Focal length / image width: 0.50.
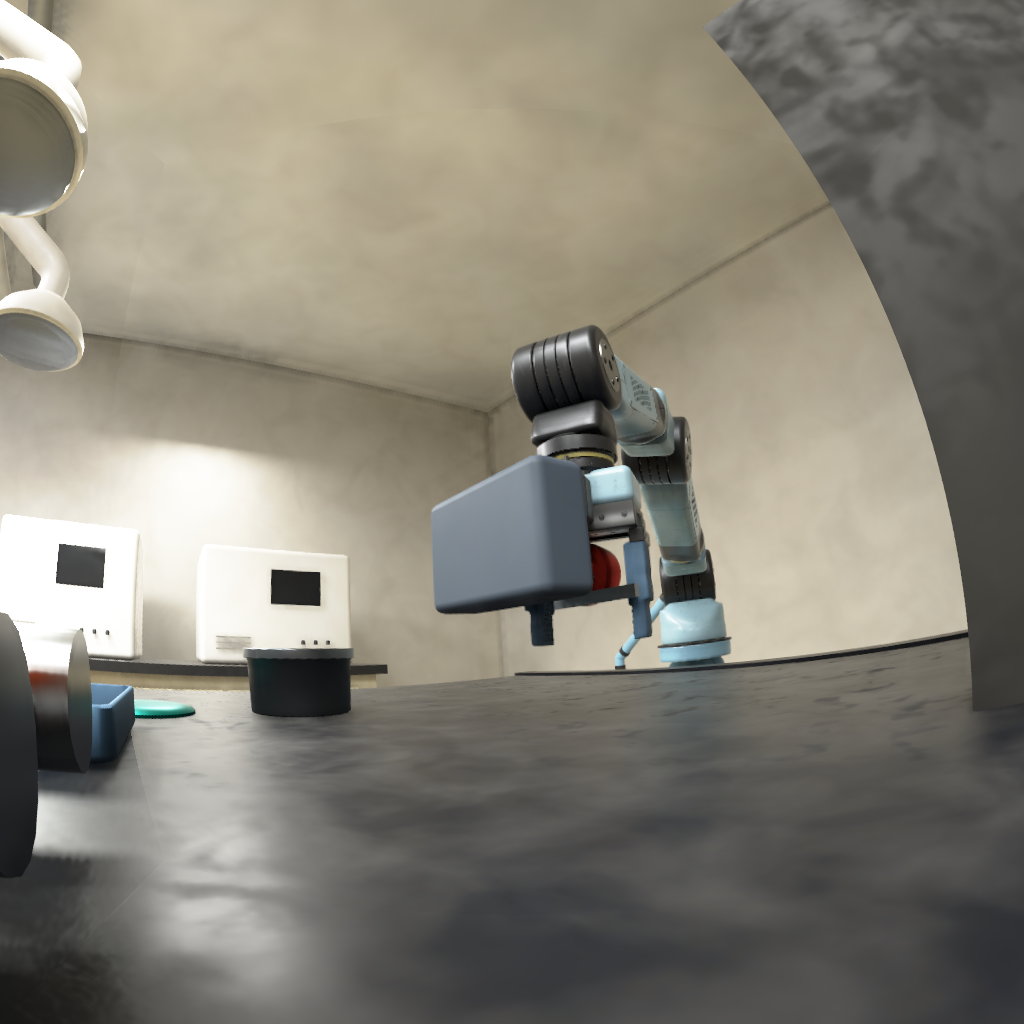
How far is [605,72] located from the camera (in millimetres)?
1700

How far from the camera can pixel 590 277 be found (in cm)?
322.5

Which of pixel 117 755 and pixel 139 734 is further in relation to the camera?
pixel 139 734

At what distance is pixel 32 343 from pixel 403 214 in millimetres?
2052

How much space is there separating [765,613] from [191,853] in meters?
3.03

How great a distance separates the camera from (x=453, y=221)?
264.5 centimetres

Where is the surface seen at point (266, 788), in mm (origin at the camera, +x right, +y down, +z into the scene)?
(-100, 113, 172)

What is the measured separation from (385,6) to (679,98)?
4.625 ft

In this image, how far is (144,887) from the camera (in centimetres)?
7.3

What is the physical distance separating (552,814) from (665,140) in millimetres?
2900

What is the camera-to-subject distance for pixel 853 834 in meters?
0.09

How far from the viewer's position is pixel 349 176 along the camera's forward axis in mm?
2211

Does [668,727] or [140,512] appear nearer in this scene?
[668,727]

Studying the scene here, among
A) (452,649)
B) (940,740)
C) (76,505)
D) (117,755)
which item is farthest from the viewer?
(452,649)

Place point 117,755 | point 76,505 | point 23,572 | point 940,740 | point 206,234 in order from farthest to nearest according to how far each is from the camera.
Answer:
point 76,505 > point 206,234 > point 23,572 > point 117,755 > point 940,740

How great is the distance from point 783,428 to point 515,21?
8.264 ft

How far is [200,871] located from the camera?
8.9 cm

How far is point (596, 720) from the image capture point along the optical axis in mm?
329

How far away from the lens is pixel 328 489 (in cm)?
397.1

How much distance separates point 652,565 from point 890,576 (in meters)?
1.60

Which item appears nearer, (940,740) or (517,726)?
(940,740)

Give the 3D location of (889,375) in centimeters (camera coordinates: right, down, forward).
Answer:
(199.9, -72.3, 214.3)

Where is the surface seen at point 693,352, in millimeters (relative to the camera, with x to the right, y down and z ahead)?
(1233, -1084, 3230)
